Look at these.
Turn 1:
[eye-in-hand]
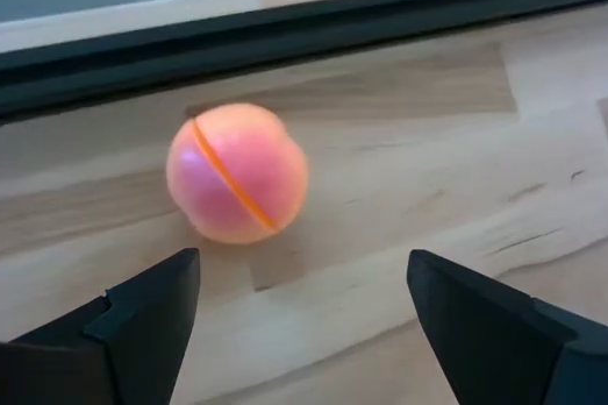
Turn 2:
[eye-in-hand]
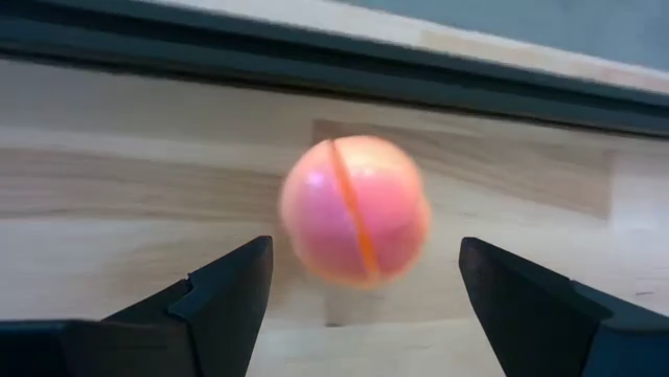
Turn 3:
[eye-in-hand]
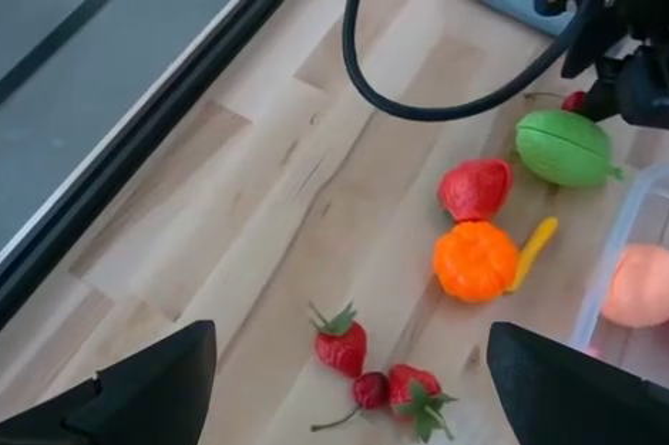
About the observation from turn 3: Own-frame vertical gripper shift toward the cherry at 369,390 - down
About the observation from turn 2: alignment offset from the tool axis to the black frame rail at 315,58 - left: 0.019 m / up: 0.059 m
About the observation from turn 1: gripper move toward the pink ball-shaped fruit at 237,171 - left: 0.022 m / up: 0.021 m / forward: 0.026 m
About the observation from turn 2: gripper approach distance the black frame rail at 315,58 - 0.042 m
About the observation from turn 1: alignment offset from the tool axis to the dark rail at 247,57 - left: 0.021 m / up: 0.057 m
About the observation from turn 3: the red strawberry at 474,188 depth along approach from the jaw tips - 0.202 m
